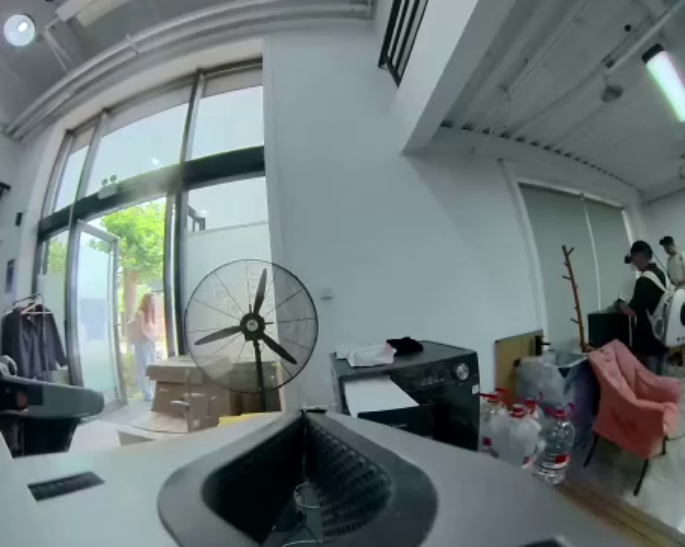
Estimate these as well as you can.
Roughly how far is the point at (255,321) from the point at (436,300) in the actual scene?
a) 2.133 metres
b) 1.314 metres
b
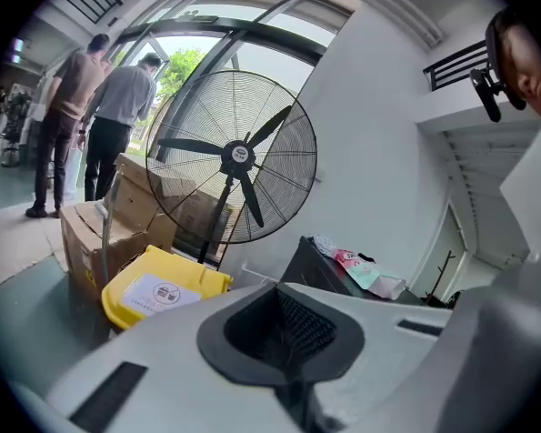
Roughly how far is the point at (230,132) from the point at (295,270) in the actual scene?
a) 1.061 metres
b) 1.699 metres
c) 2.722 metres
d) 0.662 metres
d
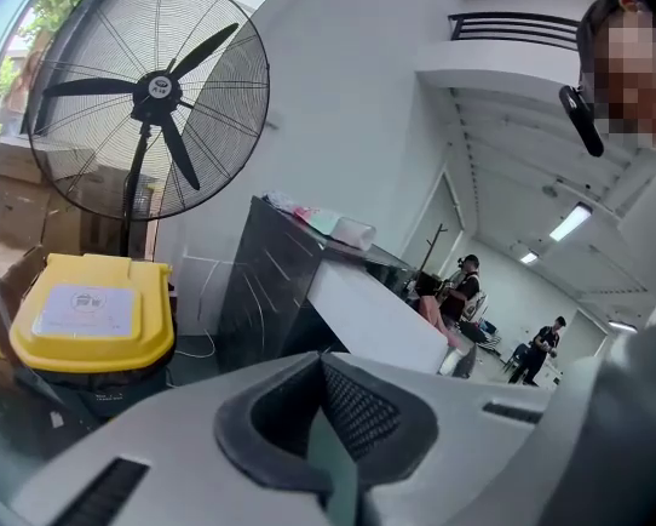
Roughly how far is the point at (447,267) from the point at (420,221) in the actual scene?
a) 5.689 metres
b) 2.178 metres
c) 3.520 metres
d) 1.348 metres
c
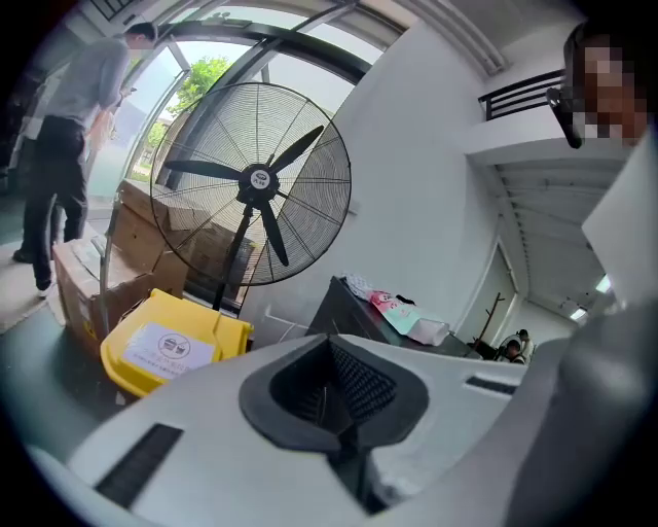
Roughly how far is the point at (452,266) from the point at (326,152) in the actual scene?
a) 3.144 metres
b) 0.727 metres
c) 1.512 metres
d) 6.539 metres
c
